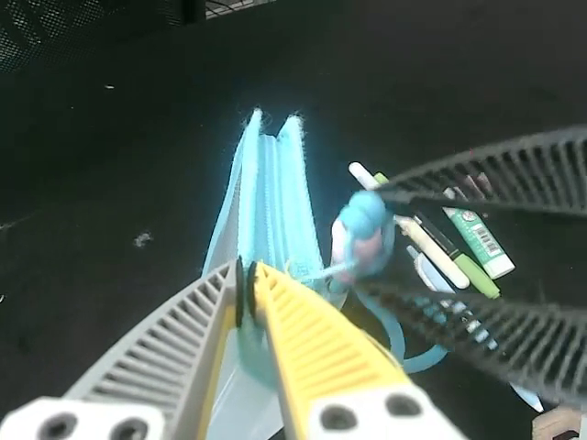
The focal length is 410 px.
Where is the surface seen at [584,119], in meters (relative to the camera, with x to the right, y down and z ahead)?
(0.291, -0.099, 0.414)

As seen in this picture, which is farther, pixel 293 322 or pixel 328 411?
pixel 293 322

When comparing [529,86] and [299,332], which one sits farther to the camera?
[529,86]

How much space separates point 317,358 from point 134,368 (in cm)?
3.9

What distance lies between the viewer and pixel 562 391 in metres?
0.109

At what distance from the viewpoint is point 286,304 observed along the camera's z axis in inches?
4.53

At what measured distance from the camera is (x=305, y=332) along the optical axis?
102 mm

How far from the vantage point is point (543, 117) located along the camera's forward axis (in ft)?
1.399

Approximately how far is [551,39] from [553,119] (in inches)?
5.33

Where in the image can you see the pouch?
[266, 183]

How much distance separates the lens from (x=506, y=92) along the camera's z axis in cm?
45.7

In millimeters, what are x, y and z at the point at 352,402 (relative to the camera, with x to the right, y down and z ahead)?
(11, 33, 75)

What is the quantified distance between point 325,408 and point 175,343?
3.9cm

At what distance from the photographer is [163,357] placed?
0.091 m

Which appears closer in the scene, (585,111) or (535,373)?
(535,373)

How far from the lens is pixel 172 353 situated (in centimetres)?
9.1

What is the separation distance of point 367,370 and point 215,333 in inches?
1.58

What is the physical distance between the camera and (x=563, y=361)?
11.1 cm
